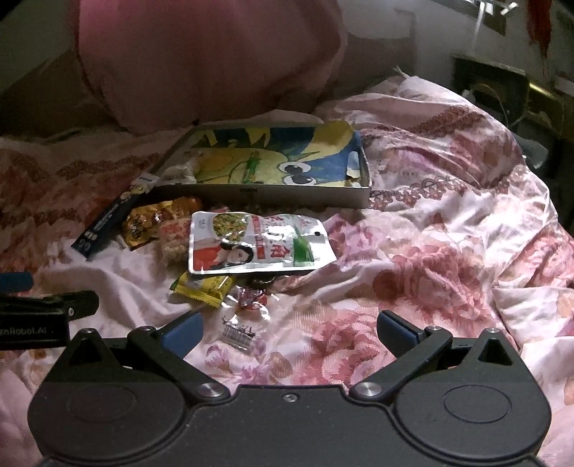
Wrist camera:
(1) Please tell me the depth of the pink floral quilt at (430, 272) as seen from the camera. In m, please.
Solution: About 0.254 m
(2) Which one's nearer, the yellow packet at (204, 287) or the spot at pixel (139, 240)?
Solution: The yellow packet at (204, 287)
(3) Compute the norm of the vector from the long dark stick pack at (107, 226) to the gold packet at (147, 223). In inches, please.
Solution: About 2.3 in
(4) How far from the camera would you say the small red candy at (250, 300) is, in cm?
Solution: About 25.2 cm
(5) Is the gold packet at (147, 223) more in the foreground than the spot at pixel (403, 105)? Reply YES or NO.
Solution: YES
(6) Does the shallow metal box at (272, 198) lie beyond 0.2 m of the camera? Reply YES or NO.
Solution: YES
